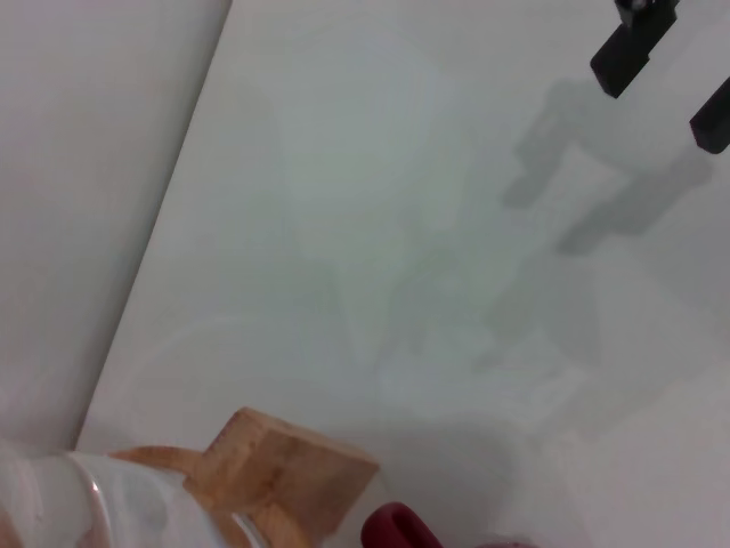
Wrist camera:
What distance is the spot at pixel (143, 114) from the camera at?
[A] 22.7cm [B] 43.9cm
B
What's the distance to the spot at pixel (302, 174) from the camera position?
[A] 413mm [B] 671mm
A
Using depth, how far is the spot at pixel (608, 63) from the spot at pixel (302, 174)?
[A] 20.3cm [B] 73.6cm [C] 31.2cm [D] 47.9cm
A
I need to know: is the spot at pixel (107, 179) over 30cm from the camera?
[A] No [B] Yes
B
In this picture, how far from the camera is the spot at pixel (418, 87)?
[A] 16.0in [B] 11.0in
A
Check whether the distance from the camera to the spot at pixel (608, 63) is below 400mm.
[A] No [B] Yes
B
